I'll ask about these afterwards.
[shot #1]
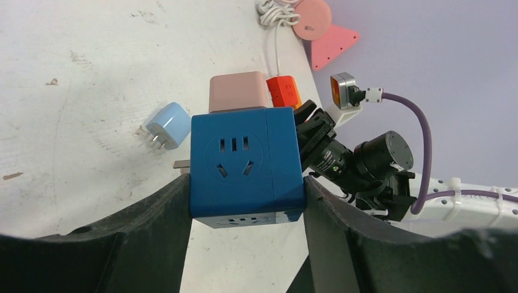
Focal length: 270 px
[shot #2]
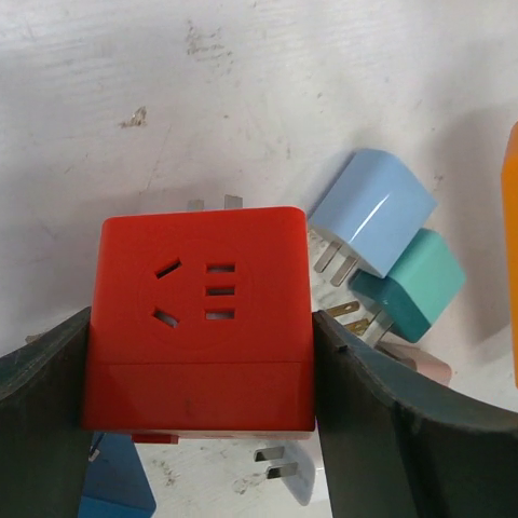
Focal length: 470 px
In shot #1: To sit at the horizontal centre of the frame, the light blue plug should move right.
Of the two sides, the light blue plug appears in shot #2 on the right.
